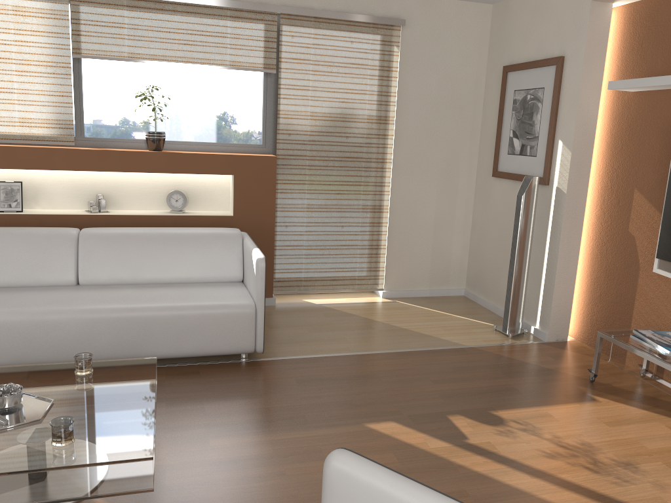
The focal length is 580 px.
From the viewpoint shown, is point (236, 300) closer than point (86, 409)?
No

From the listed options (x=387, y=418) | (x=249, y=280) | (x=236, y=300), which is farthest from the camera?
(x=249, y=280)

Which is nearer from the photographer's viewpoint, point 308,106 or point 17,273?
point 17,273

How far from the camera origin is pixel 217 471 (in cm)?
241

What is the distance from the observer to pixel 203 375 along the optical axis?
333cm

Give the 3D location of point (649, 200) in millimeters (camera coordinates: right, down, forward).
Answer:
(1948, -319, 3604)

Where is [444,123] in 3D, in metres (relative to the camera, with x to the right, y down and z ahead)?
(0.93, -1.09, 4.94)

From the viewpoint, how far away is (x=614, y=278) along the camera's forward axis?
3.89 m

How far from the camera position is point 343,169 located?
476 centimetres

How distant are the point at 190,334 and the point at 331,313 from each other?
4.79 feet

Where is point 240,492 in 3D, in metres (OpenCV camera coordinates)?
(-0.37, 0.95, 2.28)

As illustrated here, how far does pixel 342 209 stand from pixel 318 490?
2.83 meters

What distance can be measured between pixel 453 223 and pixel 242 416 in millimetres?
2932

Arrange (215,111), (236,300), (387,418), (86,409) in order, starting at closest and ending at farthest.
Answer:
(86,409), (387,418), (236,300), (215,111)

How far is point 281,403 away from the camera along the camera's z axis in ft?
9.96

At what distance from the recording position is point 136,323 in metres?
3.28

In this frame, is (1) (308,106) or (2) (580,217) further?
(1) (308,106)

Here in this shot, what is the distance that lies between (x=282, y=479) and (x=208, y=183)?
282 centimetres

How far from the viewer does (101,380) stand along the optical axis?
8.25 feet

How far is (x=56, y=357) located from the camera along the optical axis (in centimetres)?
320

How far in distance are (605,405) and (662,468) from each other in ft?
2.04

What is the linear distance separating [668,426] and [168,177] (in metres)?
3.71

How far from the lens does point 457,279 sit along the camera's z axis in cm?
529
